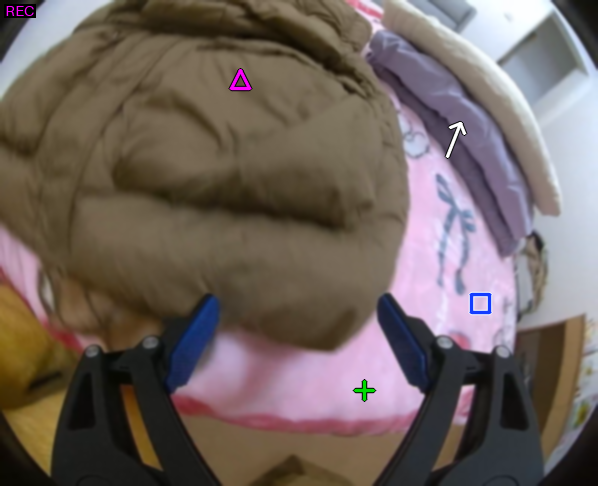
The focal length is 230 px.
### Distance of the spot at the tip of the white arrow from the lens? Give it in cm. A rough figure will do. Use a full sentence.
The picture puts the spot at the tip of the white arrow at a depth of 29 centimeters.

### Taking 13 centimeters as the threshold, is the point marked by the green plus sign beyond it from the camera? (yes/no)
Yes

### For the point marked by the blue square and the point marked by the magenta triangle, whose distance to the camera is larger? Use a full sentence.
In terms of distance to the camera, between the point marked by the blue square and the point marked by the magenta triangle the larger belongs to the point marked by the blue square.

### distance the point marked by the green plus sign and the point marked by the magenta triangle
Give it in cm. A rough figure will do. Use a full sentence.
The real-world distance between the point marked by the green plus sign and the point marked by the magenta triangle is approximately 29 centimeters.

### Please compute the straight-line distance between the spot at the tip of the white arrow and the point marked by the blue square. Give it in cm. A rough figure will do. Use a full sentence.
The actual distance between the spot at the tip of the white arrow and the point marked by the blue square is close to 31 centimeters.

